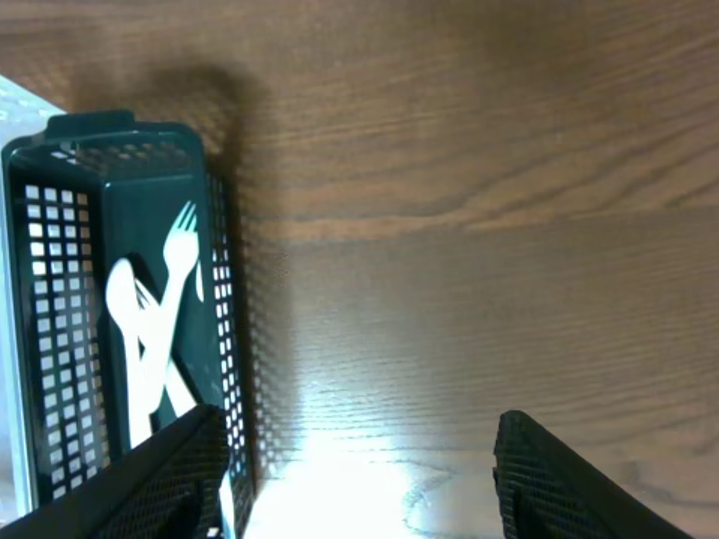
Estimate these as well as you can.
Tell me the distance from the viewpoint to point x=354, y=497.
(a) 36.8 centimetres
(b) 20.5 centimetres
(a)
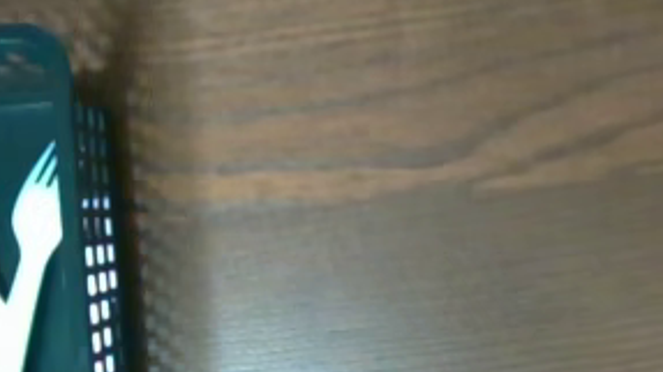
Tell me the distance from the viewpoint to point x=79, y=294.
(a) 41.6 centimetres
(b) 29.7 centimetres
(b)
